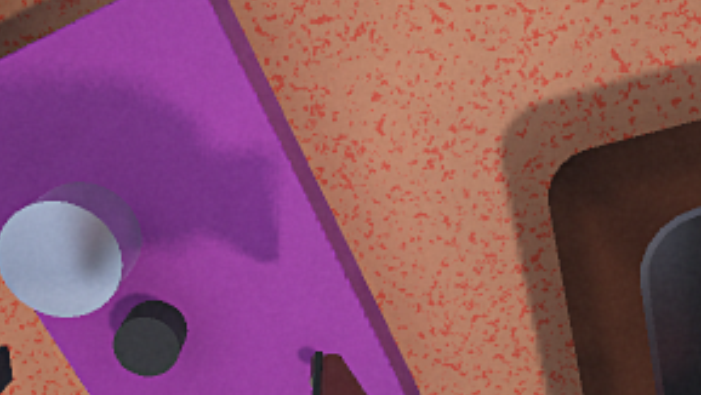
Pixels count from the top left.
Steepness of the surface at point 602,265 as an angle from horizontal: 90°
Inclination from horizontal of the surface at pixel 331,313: 0°
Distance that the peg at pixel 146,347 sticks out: 12 millimetres
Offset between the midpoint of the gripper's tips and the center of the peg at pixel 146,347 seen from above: 21 millimetres
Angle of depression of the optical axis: 75°
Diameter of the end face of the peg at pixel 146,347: 18 millimetres
